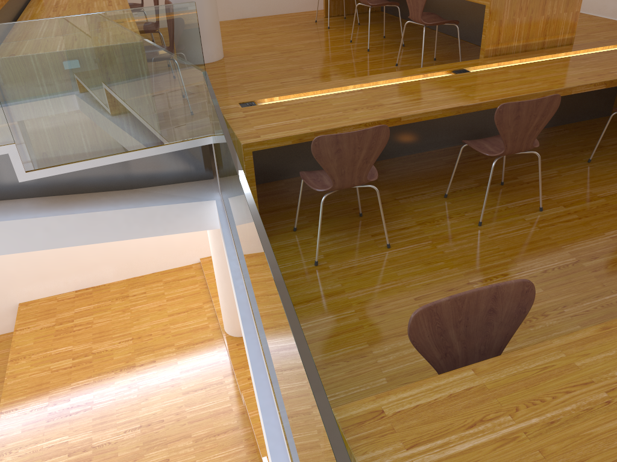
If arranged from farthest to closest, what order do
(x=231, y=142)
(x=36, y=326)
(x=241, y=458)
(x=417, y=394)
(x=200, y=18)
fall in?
1. (x=36, y=326)
2. (x=241, y=458)
3. (x=200, y=18)
4. (x=231, y=142)
5. (x=417, y=394)

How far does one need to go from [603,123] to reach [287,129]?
2823 mm

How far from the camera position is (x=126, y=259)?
7.65 metres

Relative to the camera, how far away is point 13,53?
269 centimetres

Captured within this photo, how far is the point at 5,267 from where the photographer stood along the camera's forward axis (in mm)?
7114

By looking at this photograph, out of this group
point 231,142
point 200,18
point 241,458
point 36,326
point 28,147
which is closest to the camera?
point 231,142

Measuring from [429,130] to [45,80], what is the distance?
96.1 inches

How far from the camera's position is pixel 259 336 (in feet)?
7.53

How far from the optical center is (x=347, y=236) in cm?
295

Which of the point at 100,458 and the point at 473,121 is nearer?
the point at 473,121

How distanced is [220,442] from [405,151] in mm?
3494

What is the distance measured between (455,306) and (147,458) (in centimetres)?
478

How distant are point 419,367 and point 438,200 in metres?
1.40

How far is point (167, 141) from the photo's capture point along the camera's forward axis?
3218 millimetres

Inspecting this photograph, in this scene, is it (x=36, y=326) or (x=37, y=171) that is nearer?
(x=37, y=171)

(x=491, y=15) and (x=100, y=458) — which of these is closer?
(x=491, y=15)

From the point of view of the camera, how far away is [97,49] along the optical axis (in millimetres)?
2830

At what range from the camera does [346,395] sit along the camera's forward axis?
2016 millimetres

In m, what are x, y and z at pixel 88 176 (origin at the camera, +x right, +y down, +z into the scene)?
(-1.39, -0.34, 3.37)

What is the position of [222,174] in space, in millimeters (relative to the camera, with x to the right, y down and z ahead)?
(-466, -306, 2902)

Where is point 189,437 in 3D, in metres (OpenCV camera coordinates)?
(-1.21, 2.11, 5.44)

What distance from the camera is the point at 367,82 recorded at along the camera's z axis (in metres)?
3.33

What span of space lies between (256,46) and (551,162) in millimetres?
3032
